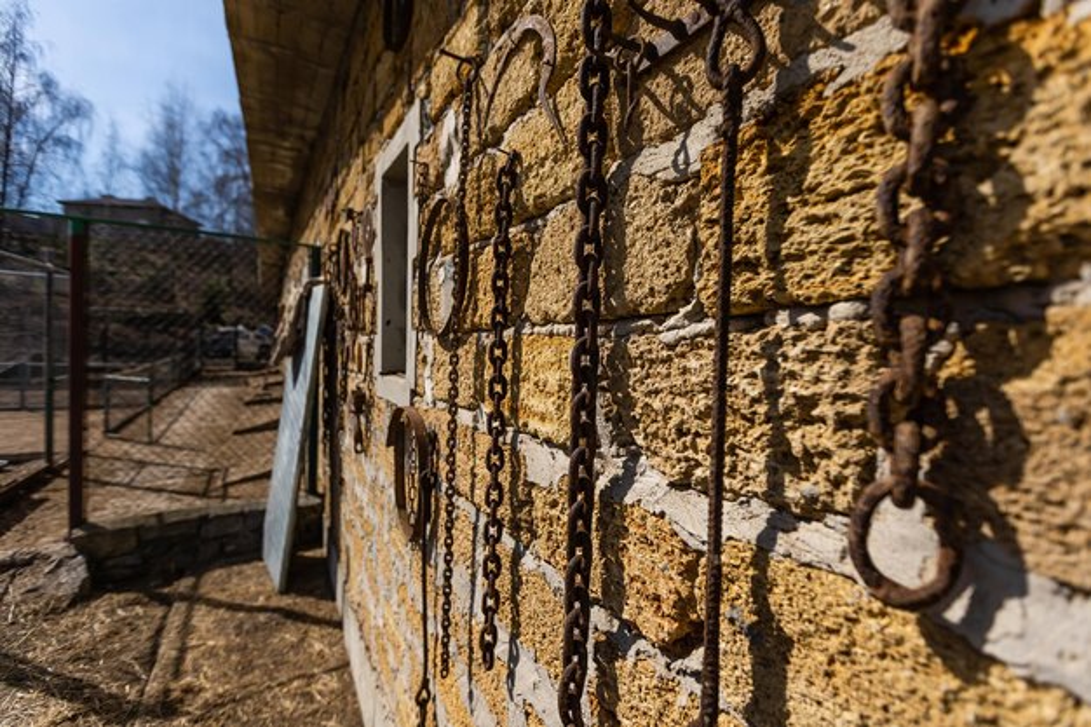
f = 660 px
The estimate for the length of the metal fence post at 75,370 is 5 feet.
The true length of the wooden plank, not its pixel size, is 6 feet.
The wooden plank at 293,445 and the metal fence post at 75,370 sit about 4 feet from each other.
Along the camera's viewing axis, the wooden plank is 12 feet out.
